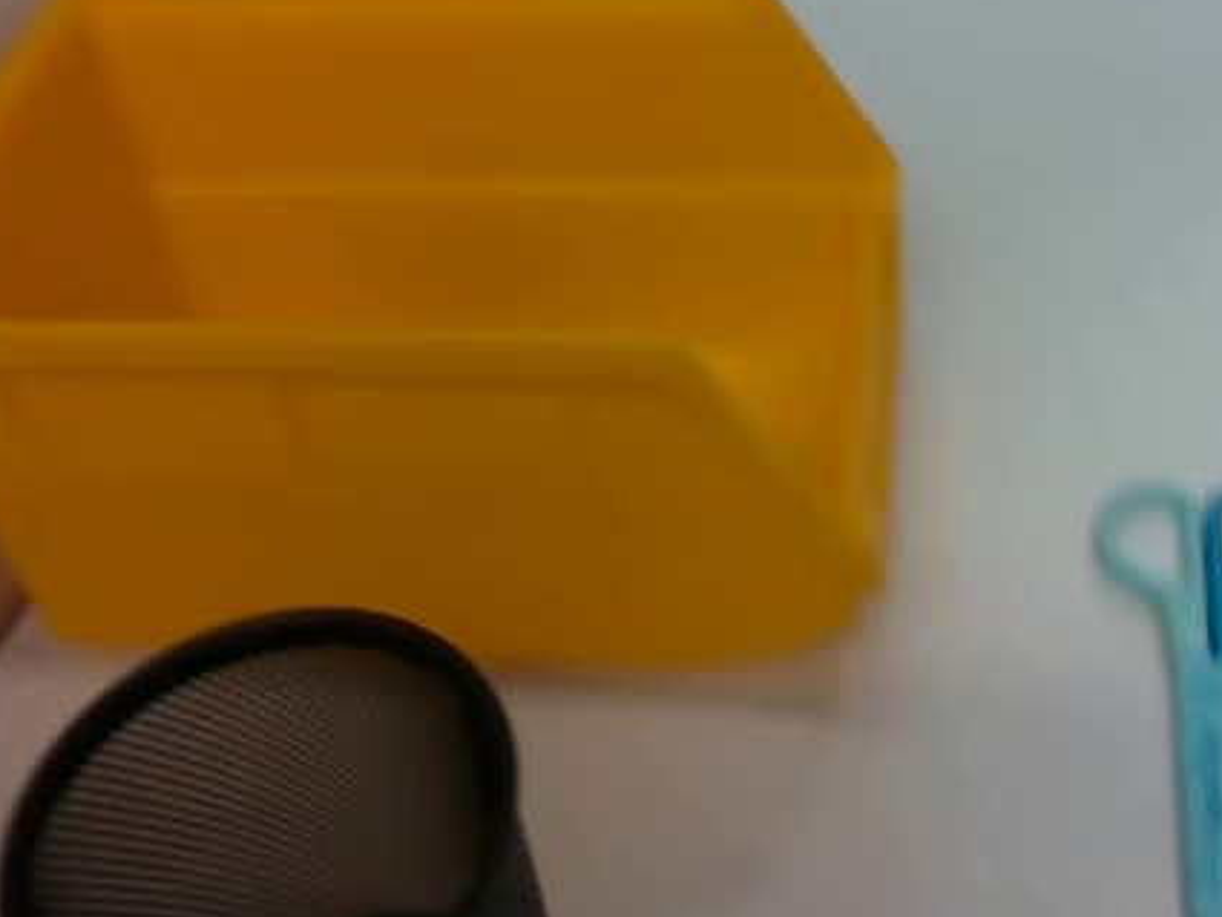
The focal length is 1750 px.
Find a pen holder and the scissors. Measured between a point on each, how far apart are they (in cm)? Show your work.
Pen holder: pixel (263, 791), depth ≈ 32.8 cm
Scissors: pixel (1211, 694), depth ≈ 40.6 cm
Offset in the image plane ≈ 19.6 cm
Depth offset = 40.6 - 32.8 = 7.8 cm
Total distance = sqrt(offset in the image plane^2 + depth offset^2) = sqrt(19.6^2 + 7.8^2) = 21.1 cm
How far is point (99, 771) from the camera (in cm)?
30.5
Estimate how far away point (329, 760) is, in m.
0.329
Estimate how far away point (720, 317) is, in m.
0.499
